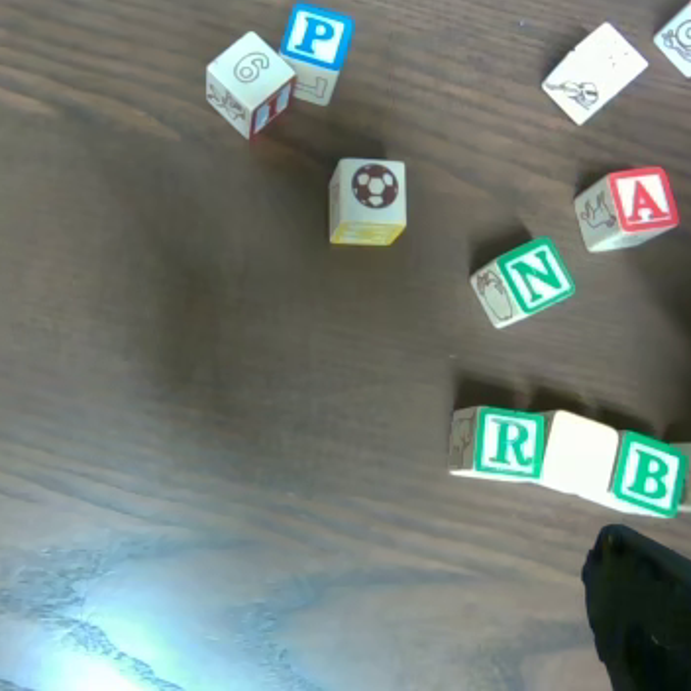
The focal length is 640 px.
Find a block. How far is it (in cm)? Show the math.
Position in the image: (250, 83)
Opposite edges: (220, 56), (277, 113)
Size in the image = sqrt((277 - 220)^2 + (113 - 56)^2) = 81 px
True size: about 3.6 cm
Distance from the camera = focal length * true size / size in the image = 640 * 3.6 / 81 = 28.4 cm
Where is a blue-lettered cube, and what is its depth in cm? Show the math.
Position in the image: (320, 30)
Opposite edges: (281, 43), (343, 64)
Size in the image = sqrt((343 - 281)^2 + (64 - 43)^2) = 65 px
True size: about 3.0 cm
Distance from the camera = focal length * true size / size in the image = 640 * 3.0 / 65 = 29.5 cm
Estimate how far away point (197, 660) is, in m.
0.270
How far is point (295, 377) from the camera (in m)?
0.296
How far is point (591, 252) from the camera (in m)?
0.319
